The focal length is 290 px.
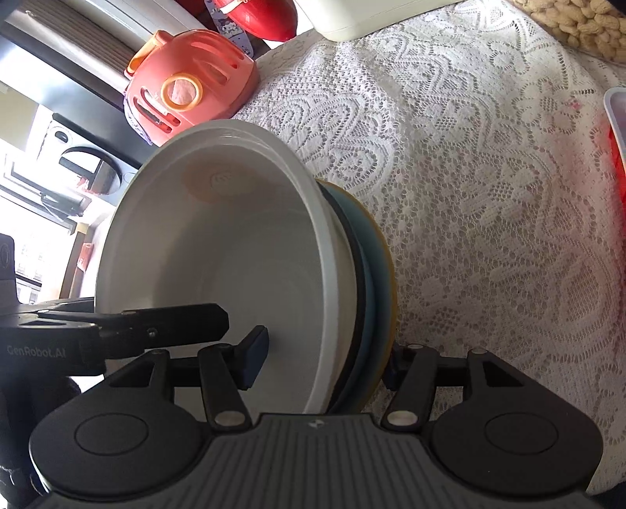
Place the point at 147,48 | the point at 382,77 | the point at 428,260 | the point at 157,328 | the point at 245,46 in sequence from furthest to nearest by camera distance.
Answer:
the point at 245,46 > the point at 147,48 > the point at 382,77 > the point at 428,260 > the point at 157,328

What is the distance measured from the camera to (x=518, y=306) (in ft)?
0.442

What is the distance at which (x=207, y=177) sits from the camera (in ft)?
0.403

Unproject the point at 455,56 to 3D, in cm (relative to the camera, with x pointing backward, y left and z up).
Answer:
(-20.4, -13.4, 19.9)

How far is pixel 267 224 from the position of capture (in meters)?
0.139

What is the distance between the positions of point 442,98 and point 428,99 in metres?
0.013

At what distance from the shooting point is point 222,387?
2.69 inches

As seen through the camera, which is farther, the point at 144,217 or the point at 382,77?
the point at 382,77

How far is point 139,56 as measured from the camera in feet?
0.995

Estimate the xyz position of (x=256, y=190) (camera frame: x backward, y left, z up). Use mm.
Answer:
(-128, 27, 33)

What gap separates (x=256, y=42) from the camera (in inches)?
55.25

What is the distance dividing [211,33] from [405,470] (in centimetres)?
47.9

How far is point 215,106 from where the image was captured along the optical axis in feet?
1.128

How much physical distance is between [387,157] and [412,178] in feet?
0.104

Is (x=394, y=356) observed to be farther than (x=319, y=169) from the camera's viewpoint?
No

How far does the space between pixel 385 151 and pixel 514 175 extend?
3.96 inches

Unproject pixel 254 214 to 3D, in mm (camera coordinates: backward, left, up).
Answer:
(-138, 30, 24)

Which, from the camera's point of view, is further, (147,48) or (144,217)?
(147,48)

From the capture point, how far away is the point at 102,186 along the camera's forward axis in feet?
5.375

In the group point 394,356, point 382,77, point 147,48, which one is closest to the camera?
point 394,356

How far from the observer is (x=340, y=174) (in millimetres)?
232

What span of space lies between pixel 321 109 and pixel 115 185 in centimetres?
198.5
